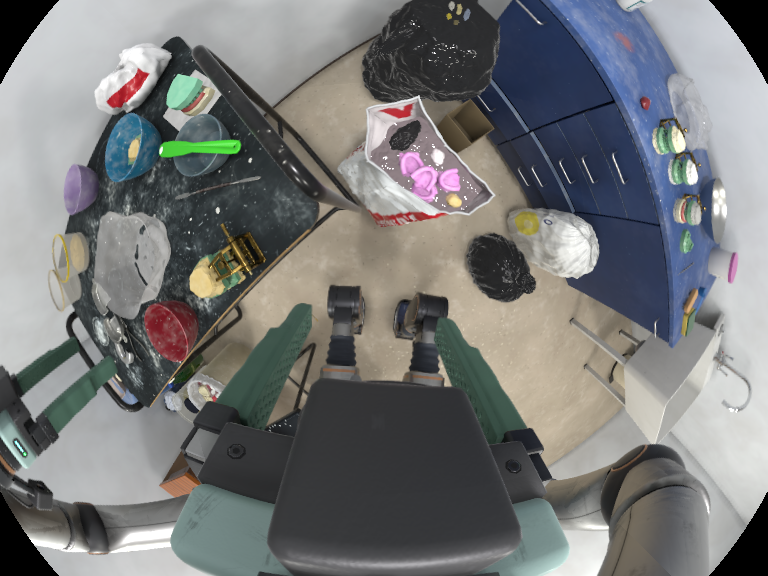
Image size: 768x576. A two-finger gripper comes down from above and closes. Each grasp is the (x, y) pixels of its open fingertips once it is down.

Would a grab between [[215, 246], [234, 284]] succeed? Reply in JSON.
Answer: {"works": true}

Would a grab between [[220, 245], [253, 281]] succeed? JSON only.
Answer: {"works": true}

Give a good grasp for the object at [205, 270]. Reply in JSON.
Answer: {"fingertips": [[202, 248], [237, 281]]}

